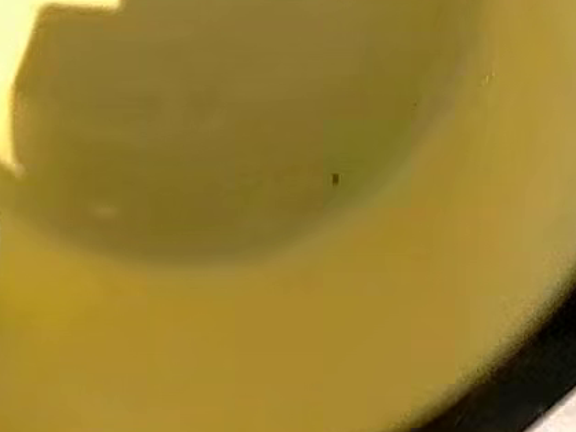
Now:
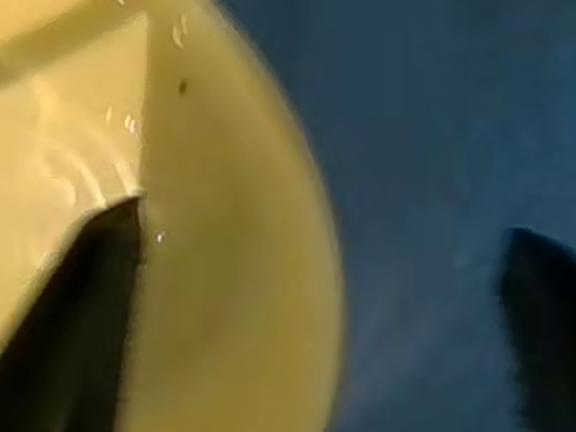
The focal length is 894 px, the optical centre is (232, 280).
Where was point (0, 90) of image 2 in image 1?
out of view
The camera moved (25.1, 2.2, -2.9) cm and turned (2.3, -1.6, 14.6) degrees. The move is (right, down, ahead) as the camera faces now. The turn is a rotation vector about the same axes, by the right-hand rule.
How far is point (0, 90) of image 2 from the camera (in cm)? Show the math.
Match in image 1: out of view, so can't triangulate
Estimated depth: about 15.0 cm
